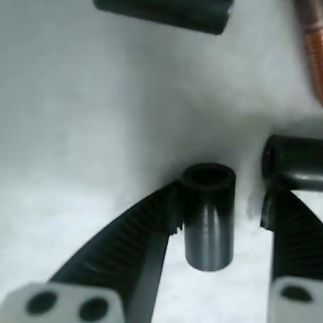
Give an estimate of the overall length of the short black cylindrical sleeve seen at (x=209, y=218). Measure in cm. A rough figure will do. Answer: ~4 centimeters
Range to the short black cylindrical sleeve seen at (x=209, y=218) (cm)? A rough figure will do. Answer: ~10 centimeters
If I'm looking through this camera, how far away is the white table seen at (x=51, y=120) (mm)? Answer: ~97 millimeters
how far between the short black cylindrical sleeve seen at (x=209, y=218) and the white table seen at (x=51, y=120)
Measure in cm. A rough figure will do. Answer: ~6 centimeters
